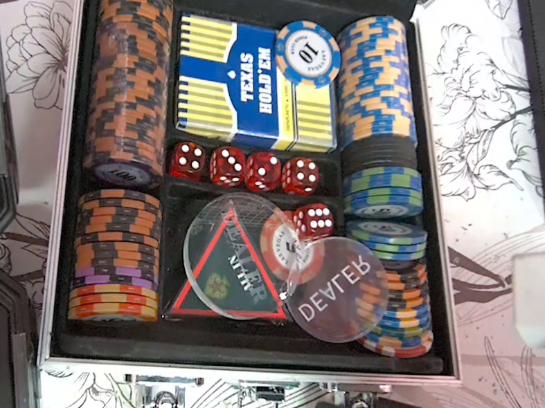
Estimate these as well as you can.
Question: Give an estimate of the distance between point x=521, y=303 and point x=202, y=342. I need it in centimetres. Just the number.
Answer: 12.2

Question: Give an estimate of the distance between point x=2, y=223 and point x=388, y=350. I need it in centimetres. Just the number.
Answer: 18.4

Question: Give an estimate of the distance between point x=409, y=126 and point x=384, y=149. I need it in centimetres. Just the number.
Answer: 2.1

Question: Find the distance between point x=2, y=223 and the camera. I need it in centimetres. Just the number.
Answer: 15.8

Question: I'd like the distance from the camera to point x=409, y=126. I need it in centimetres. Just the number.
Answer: 27.2

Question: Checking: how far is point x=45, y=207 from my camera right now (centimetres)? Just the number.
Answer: 22.1

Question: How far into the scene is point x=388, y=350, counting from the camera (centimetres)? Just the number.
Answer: 23.7

